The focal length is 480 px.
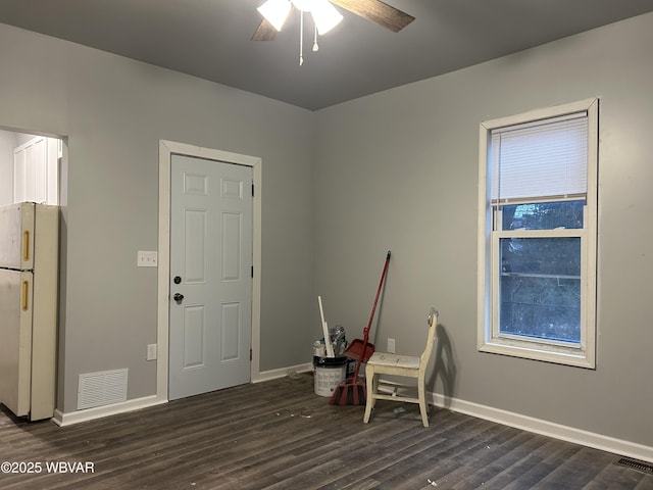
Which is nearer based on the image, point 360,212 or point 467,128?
point 467,128

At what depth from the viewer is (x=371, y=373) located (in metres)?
3.45

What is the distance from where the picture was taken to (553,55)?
10.6ft

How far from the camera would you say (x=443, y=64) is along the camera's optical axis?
12.0 feet

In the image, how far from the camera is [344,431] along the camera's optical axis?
3.23 metres

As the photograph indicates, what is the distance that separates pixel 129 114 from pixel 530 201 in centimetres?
305

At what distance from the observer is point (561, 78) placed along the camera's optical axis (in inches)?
126

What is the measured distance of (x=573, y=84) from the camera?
315 cm

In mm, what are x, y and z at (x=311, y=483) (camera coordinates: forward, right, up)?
(2480, -77, -1244)

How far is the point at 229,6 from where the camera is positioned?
281 centimetres

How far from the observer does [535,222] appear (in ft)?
11.1

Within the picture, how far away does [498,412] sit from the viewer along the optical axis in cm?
344

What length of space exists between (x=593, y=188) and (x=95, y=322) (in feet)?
11.6

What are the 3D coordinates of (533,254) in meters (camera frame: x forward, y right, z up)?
(3.42, 1.49, -0.07)

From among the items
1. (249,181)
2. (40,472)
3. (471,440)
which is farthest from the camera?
(249,181)

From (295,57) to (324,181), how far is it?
4.87ft

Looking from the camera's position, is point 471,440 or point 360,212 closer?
point 471,440

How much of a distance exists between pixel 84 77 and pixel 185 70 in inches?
30.2

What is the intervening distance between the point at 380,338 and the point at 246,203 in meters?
1.72

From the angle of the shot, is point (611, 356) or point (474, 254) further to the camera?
point (474, 254)

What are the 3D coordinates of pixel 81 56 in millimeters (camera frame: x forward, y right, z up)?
(3395, -1753, 1345)

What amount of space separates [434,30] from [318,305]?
277 centimetres

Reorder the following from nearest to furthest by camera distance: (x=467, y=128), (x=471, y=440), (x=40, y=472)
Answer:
(x=40, y=472)
(x=471, y=440)
(x=467, y=128)
